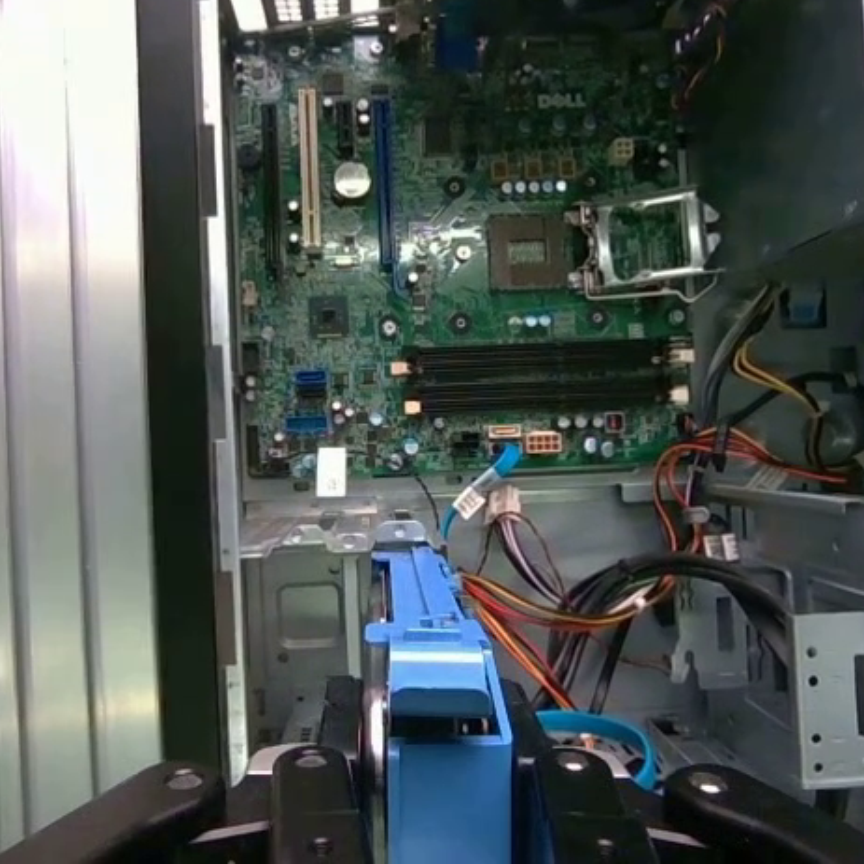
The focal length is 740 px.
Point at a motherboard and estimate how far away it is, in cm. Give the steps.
Location: (428, 243)
Edges: (457, 42), (466, 467)
Apparent size = √((466 - 457)² + (467 - 42)²) = 425 px
Physical size ≈ 22.9 cm
Distance from the camera = focal length · physical size / apparent size = 740 · 22.9 / 425 = 39.9 cm
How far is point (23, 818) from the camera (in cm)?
41.3
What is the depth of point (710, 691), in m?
0.392
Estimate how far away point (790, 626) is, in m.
0.256
